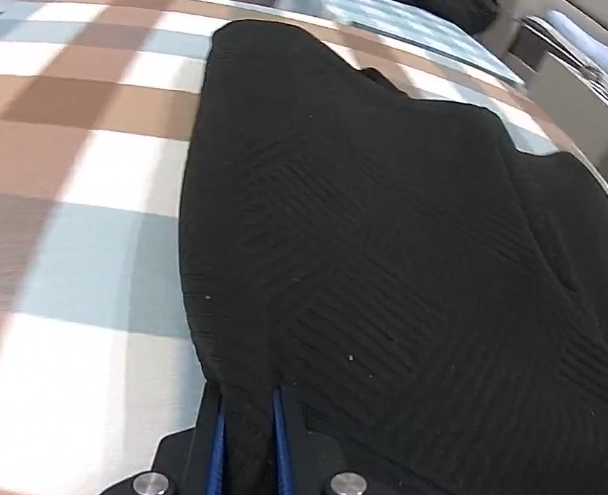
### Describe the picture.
A gripper with blue-lined jaws holds the edge of a black textured fabric item lying on a brown, white and blue checked cloth.

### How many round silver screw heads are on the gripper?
Two.

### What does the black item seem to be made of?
It seems to be made of a textured knit fabric.

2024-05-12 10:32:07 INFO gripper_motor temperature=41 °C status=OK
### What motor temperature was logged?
The logged motor temperature was 41 °C.

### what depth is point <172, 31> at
About 39.7 cm.

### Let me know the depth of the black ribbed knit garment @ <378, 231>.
Close to 22.5 cm.

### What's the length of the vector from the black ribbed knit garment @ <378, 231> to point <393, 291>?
That's roughly 3.7 cm.

